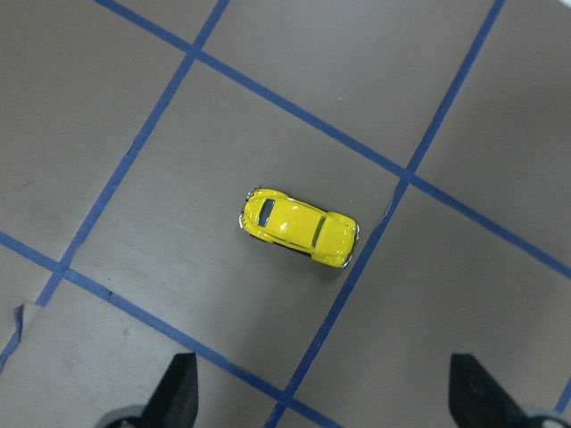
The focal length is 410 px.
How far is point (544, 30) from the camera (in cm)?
41.9
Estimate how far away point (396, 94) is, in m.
0.402
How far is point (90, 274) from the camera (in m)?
0.369
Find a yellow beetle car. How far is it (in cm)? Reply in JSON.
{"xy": [326, 235], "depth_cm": 36.3}
